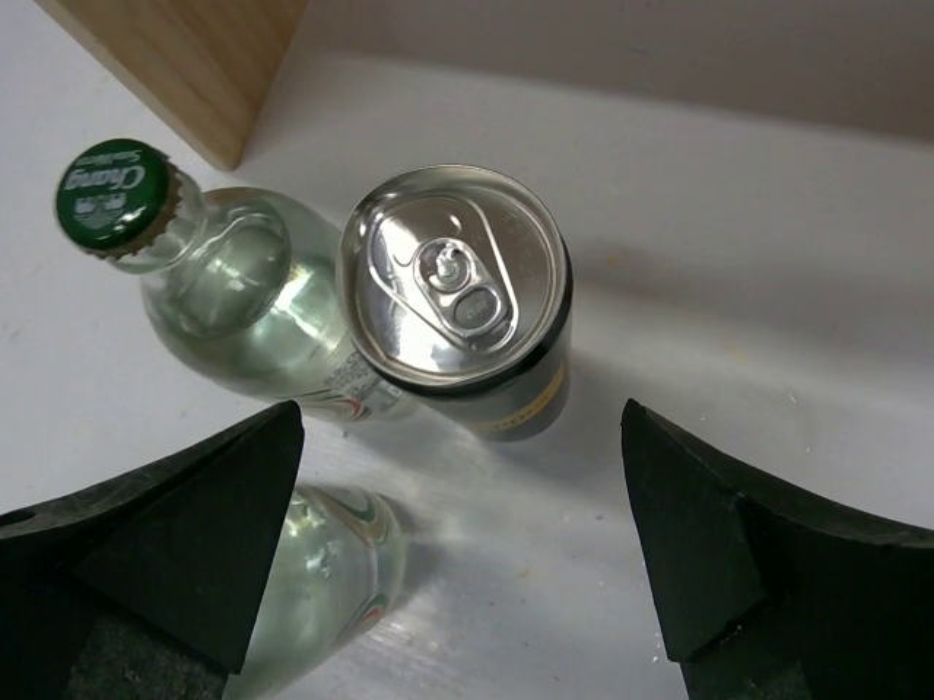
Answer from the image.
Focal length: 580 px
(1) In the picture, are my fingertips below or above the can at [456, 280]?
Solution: Below.
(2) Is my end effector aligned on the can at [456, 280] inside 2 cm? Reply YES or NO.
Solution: NO.
